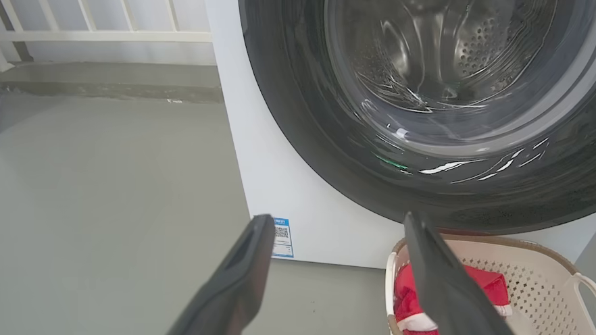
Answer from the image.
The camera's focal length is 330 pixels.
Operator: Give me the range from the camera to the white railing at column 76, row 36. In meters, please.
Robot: 1.254
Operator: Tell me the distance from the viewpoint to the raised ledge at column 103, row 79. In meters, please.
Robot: 1.283
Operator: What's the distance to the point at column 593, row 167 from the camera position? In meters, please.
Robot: 0.359
